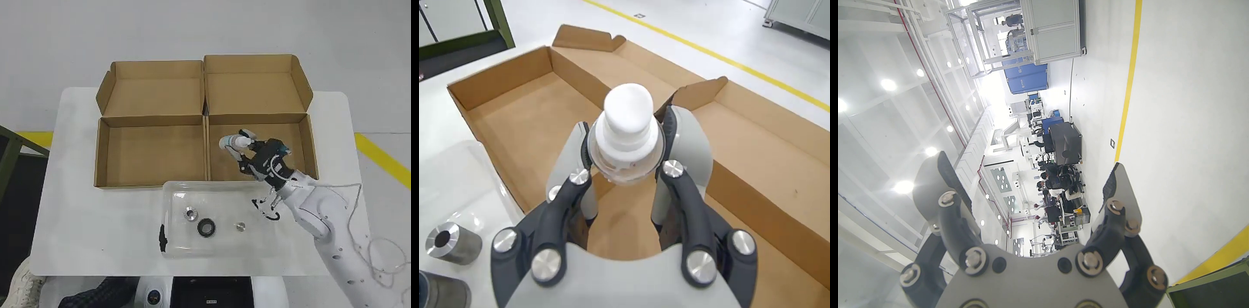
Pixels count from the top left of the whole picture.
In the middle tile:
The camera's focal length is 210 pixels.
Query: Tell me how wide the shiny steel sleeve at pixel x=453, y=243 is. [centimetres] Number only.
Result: 4.0
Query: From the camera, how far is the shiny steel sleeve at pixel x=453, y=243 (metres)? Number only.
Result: 0.215
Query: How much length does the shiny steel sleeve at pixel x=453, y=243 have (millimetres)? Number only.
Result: 60
